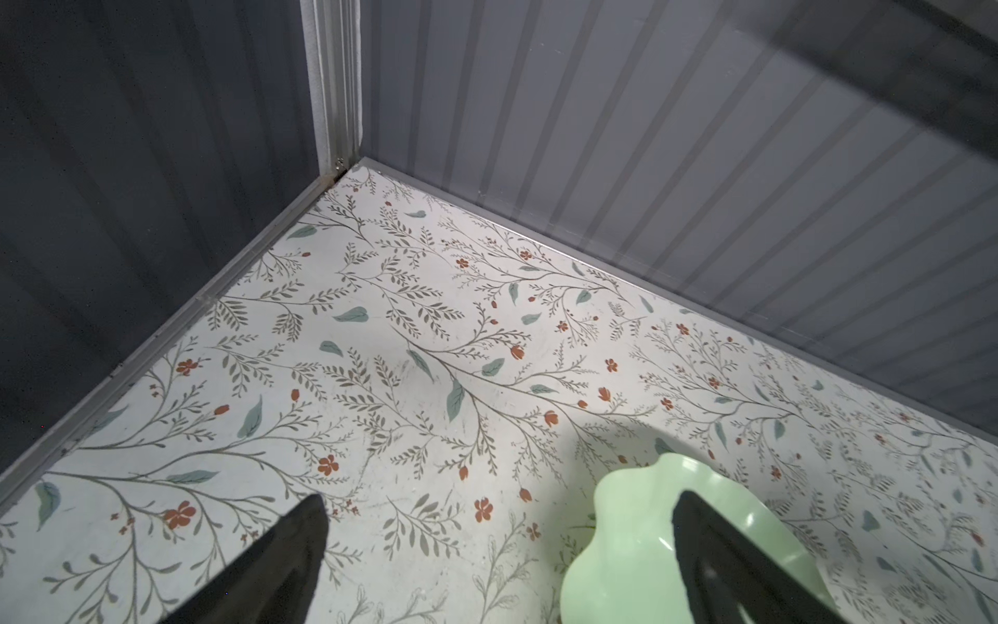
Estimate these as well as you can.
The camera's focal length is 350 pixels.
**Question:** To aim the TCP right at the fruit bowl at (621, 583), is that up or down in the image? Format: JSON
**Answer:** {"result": "down"}

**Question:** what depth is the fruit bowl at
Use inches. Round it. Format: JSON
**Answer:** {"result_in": 11}

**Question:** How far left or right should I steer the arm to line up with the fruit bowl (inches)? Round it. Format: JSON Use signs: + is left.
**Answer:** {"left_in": -4}

